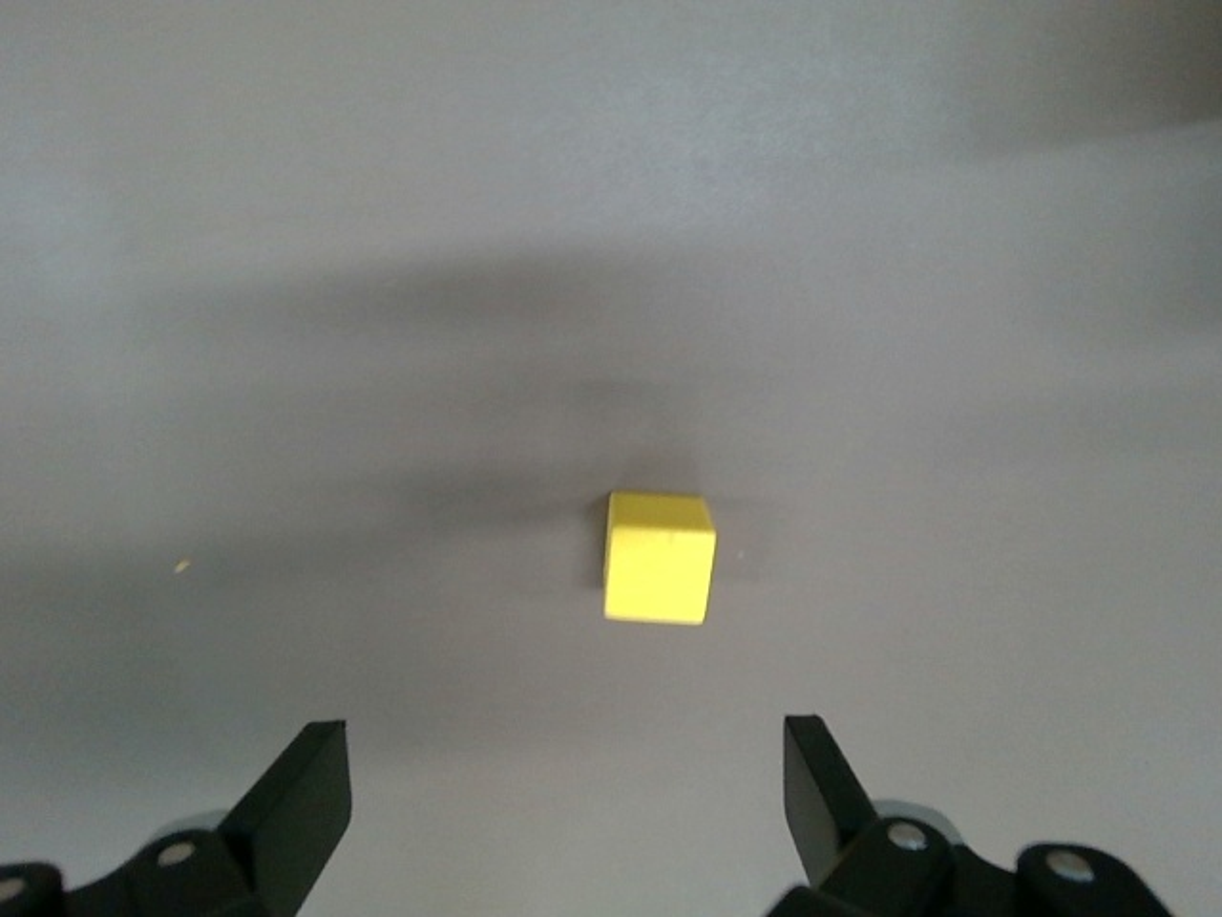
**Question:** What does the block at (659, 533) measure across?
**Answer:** 0.052 m

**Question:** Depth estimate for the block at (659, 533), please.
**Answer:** 0.350 m

